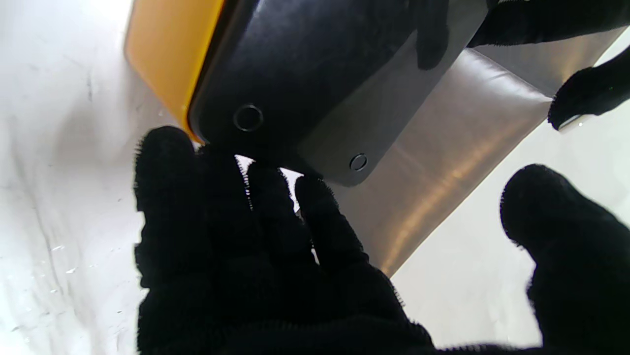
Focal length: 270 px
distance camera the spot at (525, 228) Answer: 0.068 m.
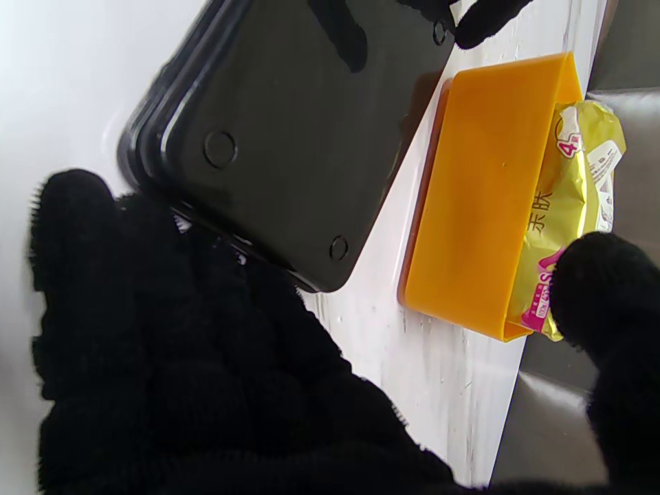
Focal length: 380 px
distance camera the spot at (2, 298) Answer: 0.093 m.
